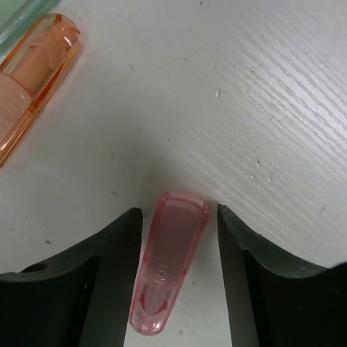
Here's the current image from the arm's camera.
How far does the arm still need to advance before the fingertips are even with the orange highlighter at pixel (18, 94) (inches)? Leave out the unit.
1.1
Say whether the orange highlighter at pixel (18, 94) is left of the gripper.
Yes
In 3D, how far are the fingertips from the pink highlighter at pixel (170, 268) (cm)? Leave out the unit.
3.1
